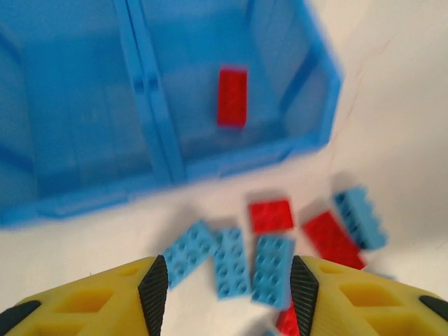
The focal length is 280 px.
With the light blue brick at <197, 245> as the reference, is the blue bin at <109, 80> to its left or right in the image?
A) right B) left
B)
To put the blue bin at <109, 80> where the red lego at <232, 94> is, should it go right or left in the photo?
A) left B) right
B)
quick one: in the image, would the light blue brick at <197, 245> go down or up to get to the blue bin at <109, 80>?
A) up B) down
A)
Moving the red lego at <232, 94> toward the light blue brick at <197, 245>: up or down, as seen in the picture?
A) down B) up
A)
